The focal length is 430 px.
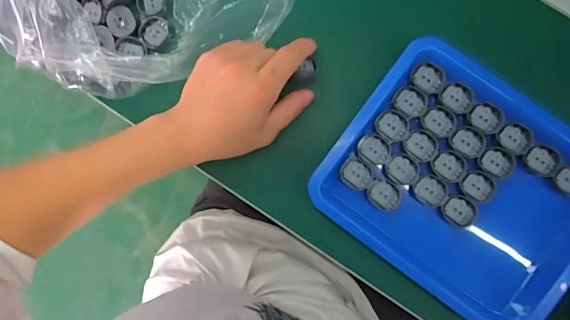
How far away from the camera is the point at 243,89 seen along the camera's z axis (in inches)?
12.78

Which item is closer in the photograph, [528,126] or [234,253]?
[528,126]

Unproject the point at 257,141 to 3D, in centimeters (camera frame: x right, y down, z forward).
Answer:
(-2.3, -1.5, 34.9)

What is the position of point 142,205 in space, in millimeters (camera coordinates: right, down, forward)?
(-361, 115, 1069)

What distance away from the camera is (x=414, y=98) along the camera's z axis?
1.224 ft

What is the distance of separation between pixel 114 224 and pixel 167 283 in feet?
2.125

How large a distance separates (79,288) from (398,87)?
991 millimetres

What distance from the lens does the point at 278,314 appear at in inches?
16.23

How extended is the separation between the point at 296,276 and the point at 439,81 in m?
0.256

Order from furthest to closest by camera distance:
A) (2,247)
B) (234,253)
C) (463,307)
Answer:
1. (234,253)
2. (463,307)
3. (2,247)

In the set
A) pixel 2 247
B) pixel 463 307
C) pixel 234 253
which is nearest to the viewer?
pixel 2 247

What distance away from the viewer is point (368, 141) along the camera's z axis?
37.6 cm

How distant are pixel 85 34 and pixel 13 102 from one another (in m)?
0.913

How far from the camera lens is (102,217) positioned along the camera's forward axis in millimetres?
1049

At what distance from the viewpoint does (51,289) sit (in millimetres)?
1029

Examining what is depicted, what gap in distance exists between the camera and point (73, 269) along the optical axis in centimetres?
104.4

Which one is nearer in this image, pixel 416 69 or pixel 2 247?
pixel 2 247

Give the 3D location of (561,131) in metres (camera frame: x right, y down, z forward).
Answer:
(0.222, -0.023, 0.351)

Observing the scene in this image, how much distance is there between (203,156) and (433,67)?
0.211 m

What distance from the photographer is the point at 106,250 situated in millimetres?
1064

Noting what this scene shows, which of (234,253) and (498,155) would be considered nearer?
(498,155)

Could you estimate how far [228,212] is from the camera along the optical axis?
517mm

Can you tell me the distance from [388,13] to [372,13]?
1.9cm
